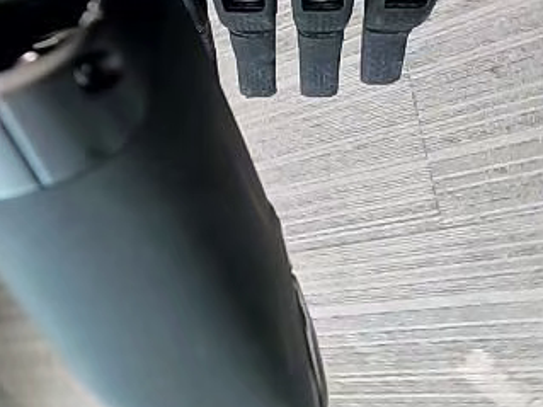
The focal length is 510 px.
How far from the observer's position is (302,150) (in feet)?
2.464

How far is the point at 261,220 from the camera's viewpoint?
2.88 inches

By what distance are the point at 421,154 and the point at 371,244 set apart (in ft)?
0.453

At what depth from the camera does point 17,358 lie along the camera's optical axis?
3.633ft

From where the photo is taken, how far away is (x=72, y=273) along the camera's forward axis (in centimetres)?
5.9

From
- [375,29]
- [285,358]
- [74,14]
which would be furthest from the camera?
[375,29]

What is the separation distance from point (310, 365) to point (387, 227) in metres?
0.612

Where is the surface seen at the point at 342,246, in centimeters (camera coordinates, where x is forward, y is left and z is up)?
(72.2, -9.8, -5.7)

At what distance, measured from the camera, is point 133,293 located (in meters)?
0.062

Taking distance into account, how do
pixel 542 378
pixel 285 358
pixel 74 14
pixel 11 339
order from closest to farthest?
1. pixel 74 14
2. pixel 285 358
3. pixel 542 378
4. pixel 11 339

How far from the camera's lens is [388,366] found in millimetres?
696

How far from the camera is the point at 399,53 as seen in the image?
143 millimetres

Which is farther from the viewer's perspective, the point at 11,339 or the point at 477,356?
the point at 11,339

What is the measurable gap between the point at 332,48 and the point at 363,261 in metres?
0.584

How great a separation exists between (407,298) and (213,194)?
2.137 feet

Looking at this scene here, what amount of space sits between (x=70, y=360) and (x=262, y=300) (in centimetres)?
2.6

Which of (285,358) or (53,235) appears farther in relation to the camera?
(285,358)

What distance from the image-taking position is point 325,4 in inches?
4.59

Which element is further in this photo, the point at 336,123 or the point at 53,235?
the point at 336,123

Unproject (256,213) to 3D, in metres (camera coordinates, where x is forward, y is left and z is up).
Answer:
(0.071, 0.002, -0.001)

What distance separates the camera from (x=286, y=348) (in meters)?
0.081

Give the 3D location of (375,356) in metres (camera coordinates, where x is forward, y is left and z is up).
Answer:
(0.705, -0.136, -0.198)
